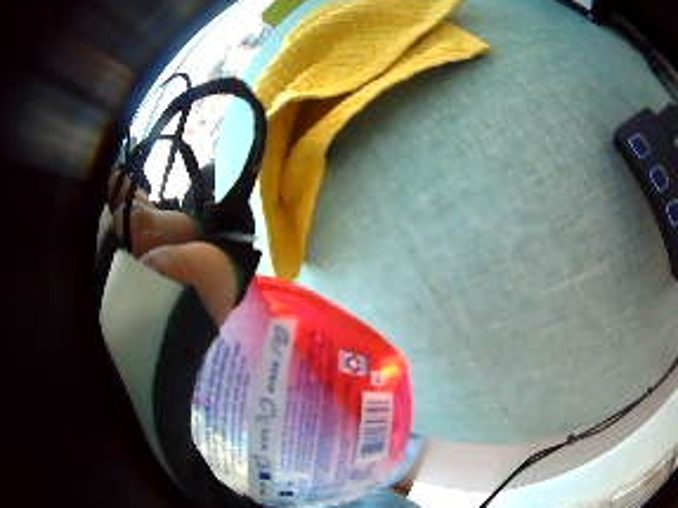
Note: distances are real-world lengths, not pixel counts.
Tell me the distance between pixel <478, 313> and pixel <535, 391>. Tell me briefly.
9.3 cm

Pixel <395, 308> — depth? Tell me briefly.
13.4 cm, roughly.

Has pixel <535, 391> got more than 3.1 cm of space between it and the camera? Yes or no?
yes

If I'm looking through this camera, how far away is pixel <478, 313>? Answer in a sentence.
It's 9.2 cm away.

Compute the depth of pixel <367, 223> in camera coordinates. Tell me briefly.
About 13.3 cm.

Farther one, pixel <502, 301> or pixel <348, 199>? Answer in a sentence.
Pixel <348, 199> lies farther out.

